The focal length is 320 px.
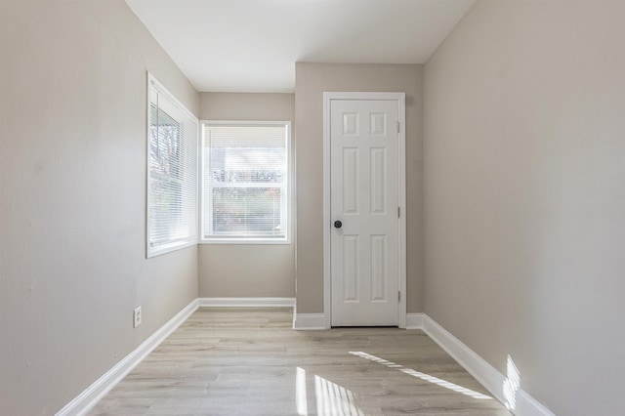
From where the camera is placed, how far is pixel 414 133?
116 inches

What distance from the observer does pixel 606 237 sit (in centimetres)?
119

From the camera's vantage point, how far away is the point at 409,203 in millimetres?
2945

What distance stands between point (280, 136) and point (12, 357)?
9.78 ft

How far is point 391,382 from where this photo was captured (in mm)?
1957

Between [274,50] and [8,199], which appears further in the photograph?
[274,50]

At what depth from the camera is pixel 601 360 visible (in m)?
1.21

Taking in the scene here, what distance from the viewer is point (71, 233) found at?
1.60 metres

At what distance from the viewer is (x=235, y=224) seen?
12.2 ft

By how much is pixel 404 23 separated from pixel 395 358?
2451mm

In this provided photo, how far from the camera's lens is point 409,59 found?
288 centimetres

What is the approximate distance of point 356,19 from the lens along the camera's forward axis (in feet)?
7.54

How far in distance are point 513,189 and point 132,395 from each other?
2.42 metres

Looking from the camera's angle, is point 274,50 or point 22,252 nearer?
point 22,252

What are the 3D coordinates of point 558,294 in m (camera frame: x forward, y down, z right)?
(1.41, 0.38, 1.09)

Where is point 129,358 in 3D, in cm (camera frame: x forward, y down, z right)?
(210, 100, -121)

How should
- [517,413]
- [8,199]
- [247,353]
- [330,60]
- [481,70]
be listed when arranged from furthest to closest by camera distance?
[330,60] > [247,353] > [481,70] > [517,413] > [8,199]

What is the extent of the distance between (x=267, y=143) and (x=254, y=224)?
0.96 metres

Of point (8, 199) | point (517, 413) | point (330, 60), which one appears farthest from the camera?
point (330, 60)

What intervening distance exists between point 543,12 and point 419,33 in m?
1.09

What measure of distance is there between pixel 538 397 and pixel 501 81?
65.3 inches

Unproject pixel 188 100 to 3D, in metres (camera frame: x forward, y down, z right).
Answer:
(3.35, -1.14, -1.30)

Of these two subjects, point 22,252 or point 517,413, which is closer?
point 22,252
